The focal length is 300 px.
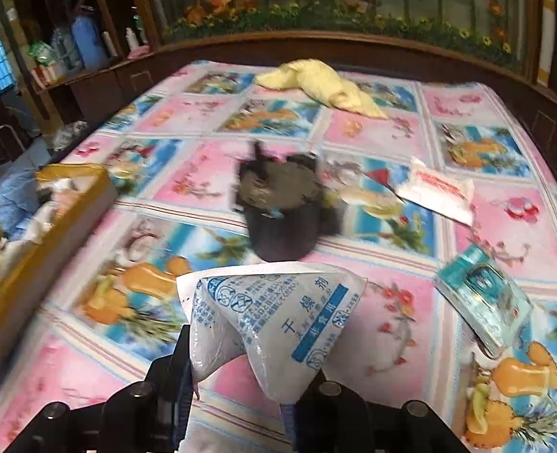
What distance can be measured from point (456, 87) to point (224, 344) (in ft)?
1.999

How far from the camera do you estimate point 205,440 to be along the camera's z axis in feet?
0.432

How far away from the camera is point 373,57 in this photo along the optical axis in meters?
1.031

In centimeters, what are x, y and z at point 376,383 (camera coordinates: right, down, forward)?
(6.2, 9.2, 15.3)

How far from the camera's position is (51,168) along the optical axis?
299 millimetres

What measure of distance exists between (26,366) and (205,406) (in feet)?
0.539

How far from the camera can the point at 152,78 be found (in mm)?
1331

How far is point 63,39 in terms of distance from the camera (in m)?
1.137

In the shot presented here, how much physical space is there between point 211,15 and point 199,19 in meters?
0.072

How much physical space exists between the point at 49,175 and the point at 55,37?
5.594 ft

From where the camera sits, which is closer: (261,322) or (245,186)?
(261,322)

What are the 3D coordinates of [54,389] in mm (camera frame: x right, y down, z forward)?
(-162, 118, 145)

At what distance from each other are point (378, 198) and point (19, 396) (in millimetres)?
359

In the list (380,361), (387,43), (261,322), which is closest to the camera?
(261,322)

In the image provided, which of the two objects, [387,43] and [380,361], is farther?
[387,43]

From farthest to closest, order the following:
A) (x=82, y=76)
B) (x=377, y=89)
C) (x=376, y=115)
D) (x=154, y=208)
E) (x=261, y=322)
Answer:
(x=82, y=76)
(x=377, y=89)
(x=376, y=115)
(x=154, y=208)
(x=261, y=322)

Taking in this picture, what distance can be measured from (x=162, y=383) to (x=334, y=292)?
0.064 m

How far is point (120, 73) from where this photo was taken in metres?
1.234

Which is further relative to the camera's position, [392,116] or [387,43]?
[387,43]

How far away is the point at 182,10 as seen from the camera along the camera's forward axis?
3.708ft

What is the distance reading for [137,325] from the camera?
18.7cm

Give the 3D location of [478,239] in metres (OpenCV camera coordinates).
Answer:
(0.183, 0.006, 0.223)

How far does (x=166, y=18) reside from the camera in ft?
3.842
